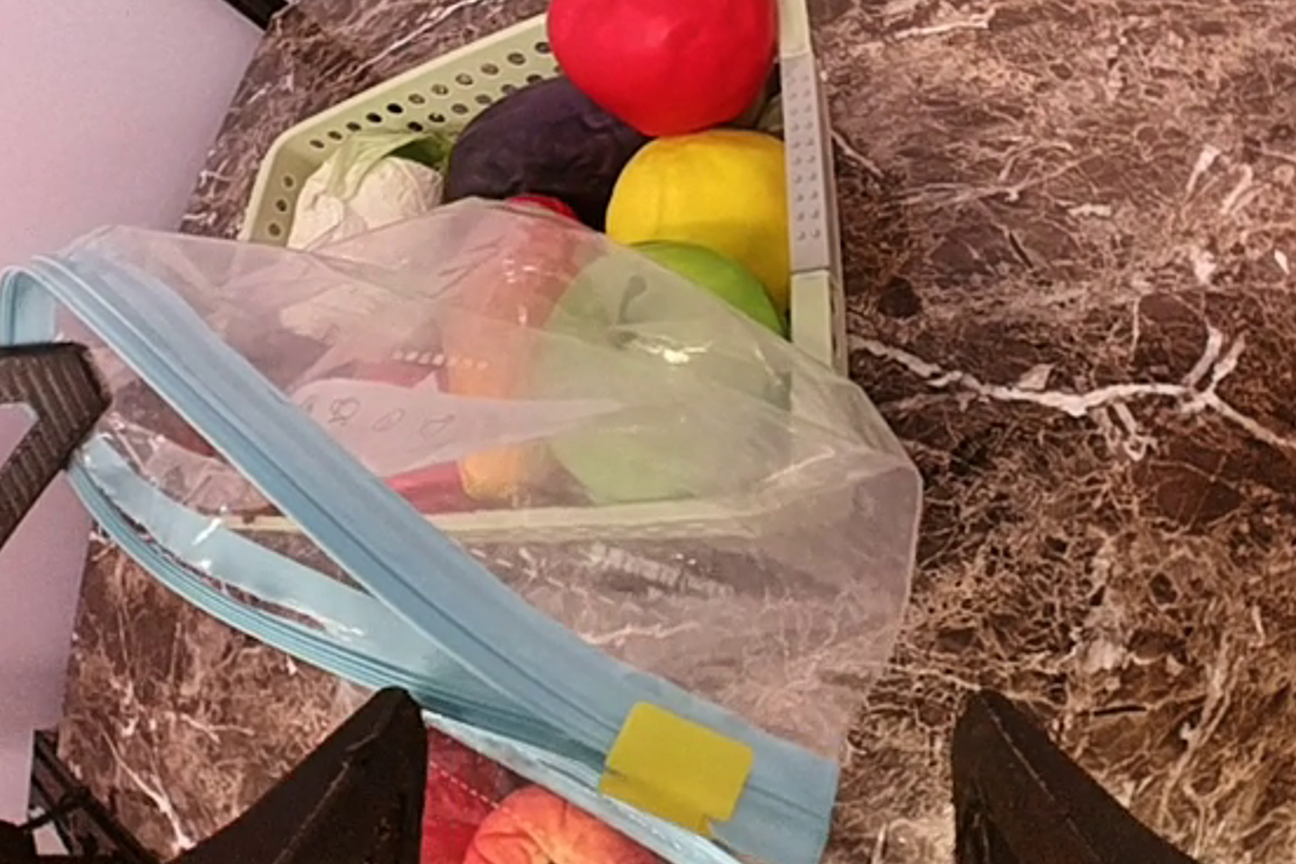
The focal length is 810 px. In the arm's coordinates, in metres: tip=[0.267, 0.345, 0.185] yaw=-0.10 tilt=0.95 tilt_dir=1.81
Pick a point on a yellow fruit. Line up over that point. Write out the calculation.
Yellow fruit: pixel (705, 189)
Going straight down, the gripper lands at: (919, 691)
Offset right in the image ~ -0.041 m
Offset up in the image ~ 0.156 m
Image right, in the arm's axes = (cos(yaw), sin(yaw)) = (cos(-0.10), sin(-0.10)) = (0.995, -0.100)
Image up, in the arm's axes = (-sin(yaw), cos(yaw)) = (0.100, 0.995)
Move = offset right * image right + offset up * image up = -0.041 * (0.995, -0.100) + 0.156 * (0.100, 0.995) = (-0.025, 0.159) m
New position = tip + move = (0.267, 0.345) + (-0.025, 0.159) = (0.242, 0.504) m
Distance to move = sqrt((-0.025)**2 + 0.159**2) = 0.161 m
Lined up to begin with (within 0.02 m)? 0.161 >= 0.02, so no
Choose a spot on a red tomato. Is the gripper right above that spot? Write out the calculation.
Red tomato: pixel (658, 17)
Going straight down, the gripper lands at: (919, 691)
Offset right in the image ~ -0.034 m
Offset up in the image ~ 0.189 m
Image right, in the arm's axes = (cos(yaw), sin(yaw)) = (cos(-0.10), sin(-0.10)) = (0.995, -0.100)
Image up, in the arm's axes = (-sin(yaw), cos(yaw)) = (0.100, 0.995)
Move = offset right * image right + offset up * image up = -0.034 * (0.995, -0.100) + 0.189 * (0.100, 0.995) = (-0.015, 0.191) m
New position = tip + move = (0.267, 0.345) + (-0.015, 0.191) = (0.252, 0.536) m
Distance to move = sqrt((-0.015)**2 + 0.191**2) = 0.192 m
Lined up (within 0.02 m)? 0.192 >= 0.02, so no
